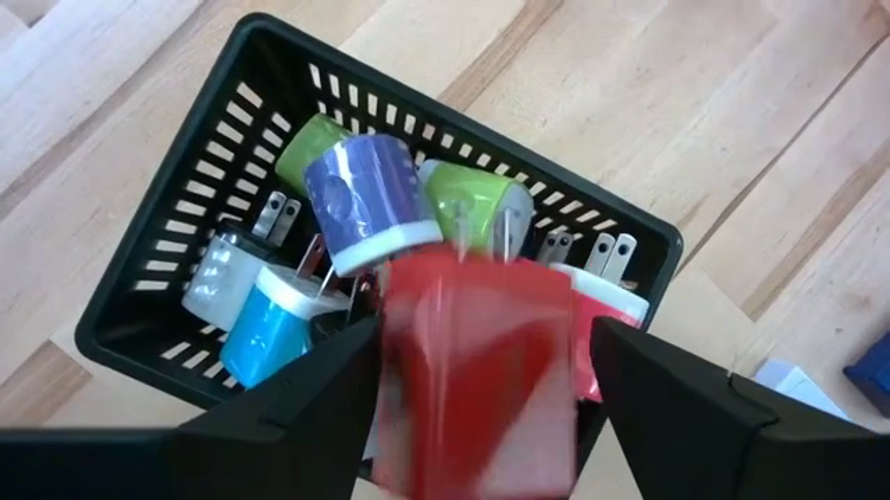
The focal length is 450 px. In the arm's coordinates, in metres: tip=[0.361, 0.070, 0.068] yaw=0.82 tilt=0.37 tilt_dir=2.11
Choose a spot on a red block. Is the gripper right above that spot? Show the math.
Red block: pixel (480, 354)
Going straight down, the gripper lands at: (490, 333)
Gap right in the image ≈ -0.005 m
Gap up in the image ≈ -0.002 m
Image right, in the arm's axes = (cos(yaw), sin(yaw)) = (cos(0.82), sin(0.82)) = (0.682, 0.731)
Image up, in the arm's axes = (-sin(yaw), cos(yaw)) = (-0.731, 0.682)
Move = gap right · image right + gap up · image up = -0.005 · (0.682, 0.731) + (-0.002) · (-0.731, 0.682) = (-0.002, -0.005) m
Target = tip + move = (0.361, 0.070) + (-0.002, -0.005) = (0.359, 0.065) m
Distance to move = √((-0.002)² + (-0.005)²) = 0.005 m
Lined up (within 0.02 m)? 0.005 < 0.02, so yes
